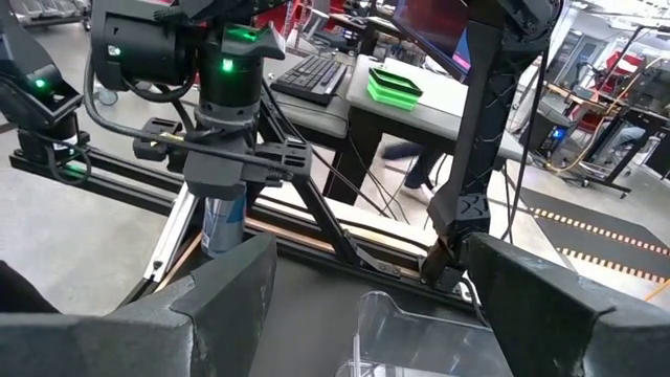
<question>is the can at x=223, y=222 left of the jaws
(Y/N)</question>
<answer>Y</answer>
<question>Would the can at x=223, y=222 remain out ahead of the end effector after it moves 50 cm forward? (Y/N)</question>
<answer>N</answer>
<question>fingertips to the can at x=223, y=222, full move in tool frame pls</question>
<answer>15.3 cm left, 12.7 cm down and 27.8 cm forward</answer>
